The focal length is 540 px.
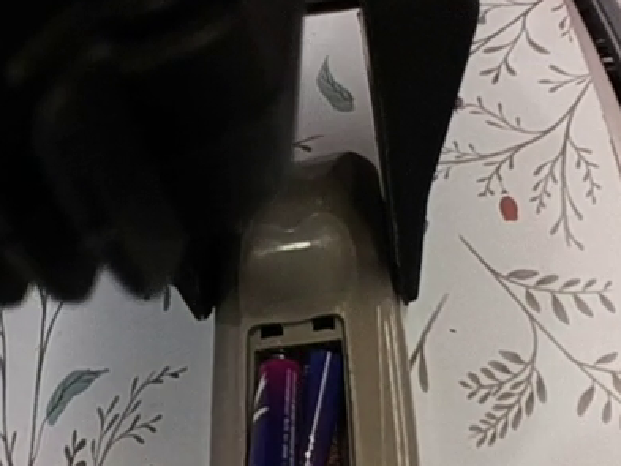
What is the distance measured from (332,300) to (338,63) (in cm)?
11.0

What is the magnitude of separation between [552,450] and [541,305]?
3.8 cm

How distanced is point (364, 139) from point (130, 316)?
9.6cm

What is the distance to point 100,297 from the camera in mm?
169

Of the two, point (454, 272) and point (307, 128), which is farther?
point (307, 128)

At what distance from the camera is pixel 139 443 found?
5.51 inches

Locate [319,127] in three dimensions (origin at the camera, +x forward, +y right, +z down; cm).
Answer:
(18.4, 0.3, -3.7)

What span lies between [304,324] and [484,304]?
0.05m

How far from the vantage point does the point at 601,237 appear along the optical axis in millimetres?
139

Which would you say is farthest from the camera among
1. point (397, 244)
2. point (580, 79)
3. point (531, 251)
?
point (580, 79)

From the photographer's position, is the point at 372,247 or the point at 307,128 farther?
the point at 307,128

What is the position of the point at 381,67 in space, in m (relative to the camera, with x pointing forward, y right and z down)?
(0.095, 0.013, -0.030)

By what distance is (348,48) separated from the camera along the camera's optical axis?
0.20m

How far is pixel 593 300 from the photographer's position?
0.13 m

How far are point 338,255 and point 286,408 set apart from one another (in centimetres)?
4.1

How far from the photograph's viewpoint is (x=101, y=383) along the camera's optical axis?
15.3 centimetres

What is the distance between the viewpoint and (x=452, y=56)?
9.3 cm

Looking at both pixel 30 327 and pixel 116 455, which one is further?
pixel 30 327

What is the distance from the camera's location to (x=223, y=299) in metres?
0.13

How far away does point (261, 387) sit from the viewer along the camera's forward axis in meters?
0.11

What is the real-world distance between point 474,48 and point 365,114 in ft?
0.17

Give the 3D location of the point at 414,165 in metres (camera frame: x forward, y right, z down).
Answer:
(0.108, 0.021, -0.014)

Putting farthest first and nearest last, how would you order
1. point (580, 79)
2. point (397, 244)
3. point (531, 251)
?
1. point (580, 79)
2. point (531, 251)
3. point (397, 244)
